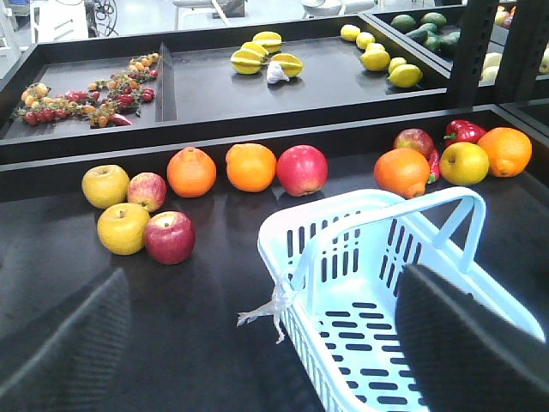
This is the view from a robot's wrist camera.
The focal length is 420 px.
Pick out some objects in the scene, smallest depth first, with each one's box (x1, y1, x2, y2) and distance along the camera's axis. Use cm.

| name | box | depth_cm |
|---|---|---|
| light blue plastic basket | [258, 187, 545, 412] | 59.2 |
| red apple | [143, 211, 196, 264] | 63.0 |
| yellow apple | [97, 203, 150, 255] | 65.1 |
| orange fruit | [374, 148, 430, 199] | 73.1 |
| red apple | [127, 173, 167, 212] | 74.1 |
| yellow apple | [81, 165, 130, 209] | 74.5 |
| red apple | [276, 145, 328, 197] | 74.6 |
| yellow apple | [439, 142, 490, 185] | 75.7 |
| orange fruit | [167, 147, 216, 198] | 76.2 |
| orange fruit | [226, 143, 277, 192] | 76.6 |
| orange fruit | [477, 127, 532, 178] | 77.3 |
| red apple | [393, 128, 435, 159] | 82.2 |
| red chili pepper | [427, 148, 440, 184] | 82.3 |
| red chili pepper | [443, 119, 487, 147] | 85.4 |
| red chili pepper | [110, 113, 134, 125] | 104.2 |
| yellow lemon | [389, 64, 423, 88] | 115.5 |
| garlic bulb | [267, 61, 290, 84] | 122.0 |
| yellow lemon | [360, 49, 390, 71] | 125.5 |
| green avocado | [390, 15, 417, 33] | 151.4 |
| green avocado | [420, 12, 447, 29] | 152.4 |

